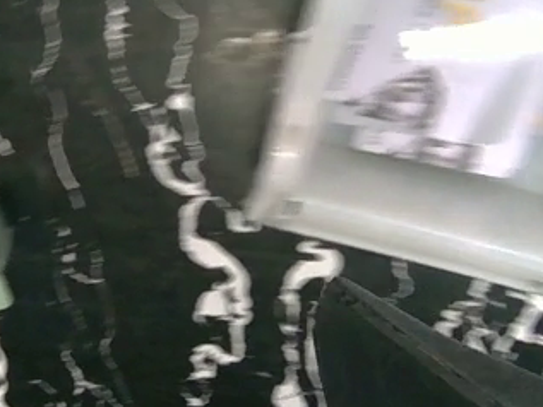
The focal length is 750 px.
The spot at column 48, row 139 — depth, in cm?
Approximately 30.2 cm.
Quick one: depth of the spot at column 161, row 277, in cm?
The camera is 33.2 cm from the spot at column 161, row 277.
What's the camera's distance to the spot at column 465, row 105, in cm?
Estimated at 27.0 cm.
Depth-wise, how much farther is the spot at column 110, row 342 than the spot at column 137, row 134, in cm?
About 5.2 cm.
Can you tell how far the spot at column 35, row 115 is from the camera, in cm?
29.7 cm or so.
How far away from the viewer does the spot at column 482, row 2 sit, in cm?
25.3 cm, roughly.
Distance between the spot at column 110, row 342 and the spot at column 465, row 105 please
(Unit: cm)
Close to 19.2 cm.
